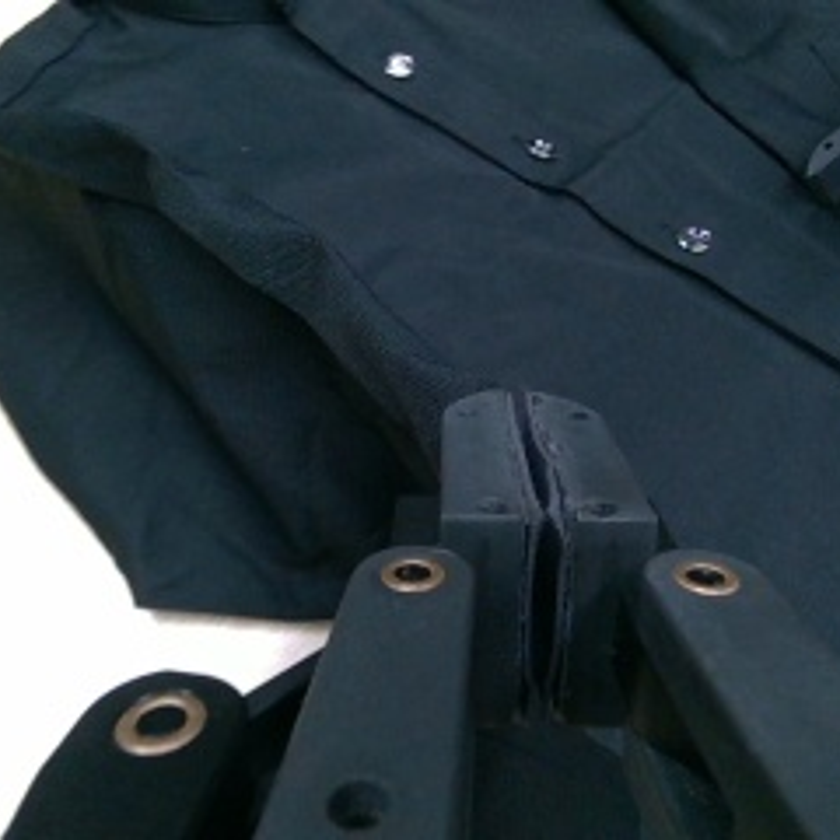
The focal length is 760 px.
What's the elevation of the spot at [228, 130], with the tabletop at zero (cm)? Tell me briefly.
It's 0.0 centimetres up.
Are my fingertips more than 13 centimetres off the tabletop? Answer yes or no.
No.
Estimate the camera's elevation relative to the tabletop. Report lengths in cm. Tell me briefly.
It's 19.1 centimetres up.
